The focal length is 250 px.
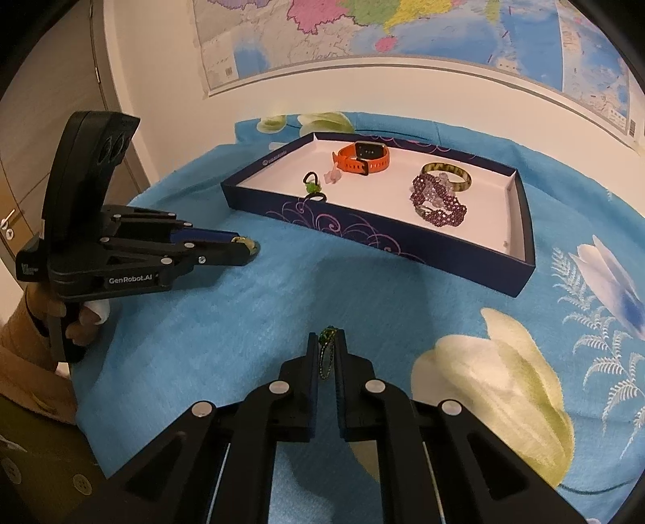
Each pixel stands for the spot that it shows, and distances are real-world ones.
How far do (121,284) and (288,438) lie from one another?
0.381 ft

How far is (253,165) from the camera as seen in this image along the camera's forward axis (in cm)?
27.1

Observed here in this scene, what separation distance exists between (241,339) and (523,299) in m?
0.194

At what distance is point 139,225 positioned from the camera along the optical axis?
6.07 inches

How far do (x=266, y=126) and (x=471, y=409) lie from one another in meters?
0.575

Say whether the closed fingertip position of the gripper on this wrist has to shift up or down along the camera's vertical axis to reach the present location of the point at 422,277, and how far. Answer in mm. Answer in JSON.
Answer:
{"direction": "up", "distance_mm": 37}

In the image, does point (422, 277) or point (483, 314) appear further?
point (422, 277)

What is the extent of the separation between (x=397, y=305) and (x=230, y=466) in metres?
0.128

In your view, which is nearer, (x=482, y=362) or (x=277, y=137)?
(x=482, y=362)

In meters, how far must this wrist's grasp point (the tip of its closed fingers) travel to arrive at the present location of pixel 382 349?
0.031

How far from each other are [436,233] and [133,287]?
0.605 feet

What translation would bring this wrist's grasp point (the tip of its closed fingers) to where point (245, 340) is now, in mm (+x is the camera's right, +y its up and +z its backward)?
(-50, -2, -17)

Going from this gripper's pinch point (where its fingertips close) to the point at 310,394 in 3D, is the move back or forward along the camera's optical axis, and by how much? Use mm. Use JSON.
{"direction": "back", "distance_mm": 52}

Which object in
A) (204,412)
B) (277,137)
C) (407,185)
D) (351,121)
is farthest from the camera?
(277,137)

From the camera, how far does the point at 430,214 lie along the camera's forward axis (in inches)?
7.73

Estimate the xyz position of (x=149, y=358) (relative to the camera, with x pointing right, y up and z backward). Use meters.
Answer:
(-0.127, -0.058, -0.140)

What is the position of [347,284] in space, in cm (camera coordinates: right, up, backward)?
(1.5, -0.4, -16.5)

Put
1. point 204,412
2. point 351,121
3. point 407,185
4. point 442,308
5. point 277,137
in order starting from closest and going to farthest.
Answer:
1. point 204,412
2. point 442,308
3. point 407,185
4. point 351,121
5. point 277,137

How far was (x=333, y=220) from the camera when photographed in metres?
0.188

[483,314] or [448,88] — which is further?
[448,88]

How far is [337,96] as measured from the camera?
35.7 centimetres

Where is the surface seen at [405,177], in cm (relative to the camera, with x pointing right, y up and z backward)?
(9.3, 11.6, -25.7)

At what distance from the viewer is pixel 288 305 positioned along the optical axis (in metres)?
0.160

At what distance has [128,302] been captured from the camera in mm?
181

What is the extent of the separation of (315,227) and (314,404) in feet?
0.513

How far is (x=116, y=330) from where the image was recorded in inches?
6.28

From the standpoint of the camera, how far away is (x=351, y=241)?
195 millimetres
